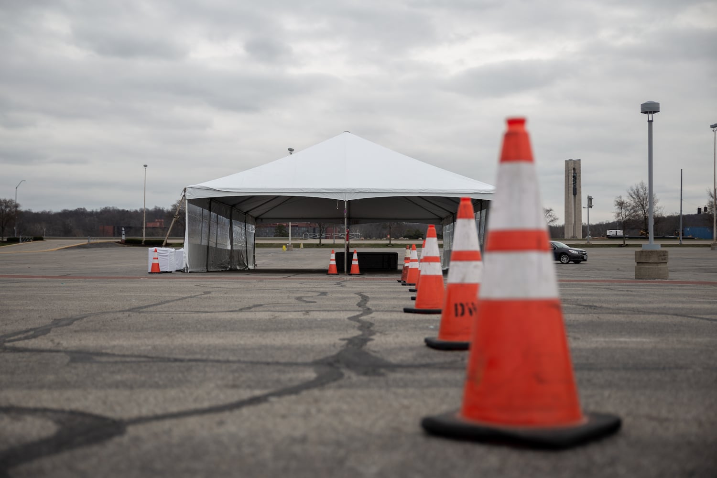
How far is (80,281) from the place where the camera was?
15680 mm

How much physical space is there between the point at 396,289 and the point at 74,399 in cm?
976

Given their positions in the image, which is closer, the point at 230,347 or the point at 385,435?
the point at 385,435

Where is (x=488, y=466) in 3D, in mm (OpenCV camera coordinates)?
(514, 899, 2432)

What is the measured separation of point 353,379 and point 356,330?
92.7 inches

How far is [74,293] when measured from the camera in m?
11.6

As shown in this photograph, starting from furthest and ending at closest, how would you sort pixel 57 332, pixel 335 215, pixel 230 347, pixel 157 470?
pixel 335 215 > pixel 57 332 > pixel 230 347 > pixel 157 470

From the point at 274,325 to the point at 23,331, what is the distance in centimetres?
262

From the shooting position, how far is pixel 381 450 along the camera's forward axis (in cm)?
263

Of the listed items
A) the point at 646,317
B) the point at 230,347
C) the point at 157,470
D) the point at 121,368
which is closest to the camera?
the point at 157,470

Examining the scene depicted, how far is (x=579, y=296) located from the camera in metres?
11.1

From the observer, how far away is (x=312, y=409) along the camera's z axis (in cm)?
332

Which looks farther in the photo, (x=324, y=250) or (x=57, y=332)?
(x=324, y=250)

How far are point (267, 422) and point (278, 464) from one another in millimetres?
616

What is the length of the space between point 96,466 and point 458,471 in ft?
4.76

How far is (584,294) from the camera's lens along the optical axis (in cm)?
1155

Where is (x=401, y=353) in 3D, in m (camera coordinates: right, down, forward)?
(0.35, 0.94, 5.03)

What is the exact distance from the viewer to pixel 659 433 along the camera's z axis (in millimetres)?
2865

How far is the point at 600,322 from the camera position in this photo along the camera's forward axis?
713 cm

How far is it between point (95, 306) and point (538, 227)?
25.5 ft

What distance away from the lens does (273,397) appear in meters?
3.59

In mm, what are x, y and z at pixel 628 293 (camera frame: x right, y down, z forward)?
(5125, 1039, 11703)

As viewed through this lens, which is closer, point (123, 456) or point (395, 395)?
point (123, 456)
